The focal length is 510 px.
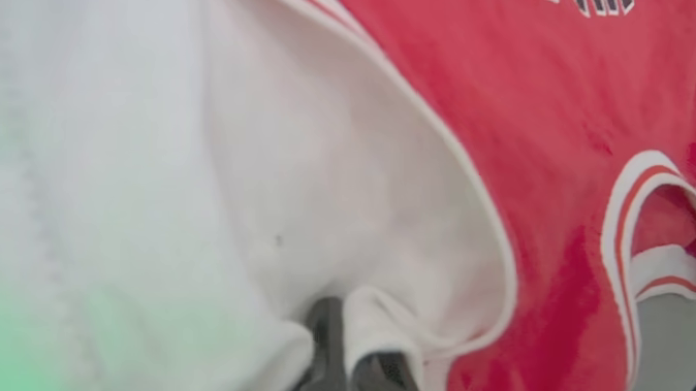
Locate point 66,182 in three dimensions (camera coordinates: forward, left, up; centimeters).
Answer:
(7.1, 3.9, 0.2)

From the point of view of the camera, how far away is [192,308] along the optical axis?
0.253 feet

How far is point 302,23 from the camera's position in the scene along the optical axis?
104mm

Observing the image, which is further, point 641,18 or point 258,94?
point 641,18

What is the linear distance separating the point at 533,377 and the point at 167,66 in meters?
0.119

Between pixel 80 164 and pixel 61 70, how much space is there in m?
0.013

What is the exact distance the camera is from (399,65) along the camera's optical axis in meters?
0.118

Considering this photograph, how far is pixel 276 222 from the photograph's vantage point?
10.0 centimetres

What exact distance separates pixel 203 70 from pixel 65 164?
0.094ft

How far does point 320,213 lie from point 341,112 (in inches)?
0.86

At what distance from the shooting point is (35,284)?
0.220 feet

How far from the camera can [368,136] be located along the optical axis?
11.2cm

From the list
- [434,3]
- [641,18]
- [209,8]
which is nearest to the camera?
[209,8]

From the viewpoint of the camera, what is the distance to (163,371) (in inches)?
2.85

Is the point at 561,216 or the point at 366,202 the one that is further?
the point at 561,216

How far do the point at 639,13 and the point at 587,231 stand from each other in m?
0.157

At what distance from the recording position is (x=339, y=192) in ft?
0.356

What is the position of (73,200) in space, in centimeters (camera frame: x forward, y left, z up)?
(7.1, 3.8, -0.1)

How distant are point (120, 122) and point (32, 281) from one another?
26 millimetres

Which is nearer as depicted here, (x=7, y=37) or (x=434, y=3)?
(x=7, y=37)

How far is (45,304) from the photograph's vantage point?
67 millimetres

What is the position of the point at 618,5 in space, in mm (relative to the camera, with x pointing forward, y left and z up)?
(240, -125, 88)

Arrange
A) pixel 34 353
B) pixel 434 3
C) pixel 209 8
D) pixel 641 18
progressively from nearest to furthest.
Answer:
pixel 34 353, pixel 209 8, pixel 434 3, pixel 641 18
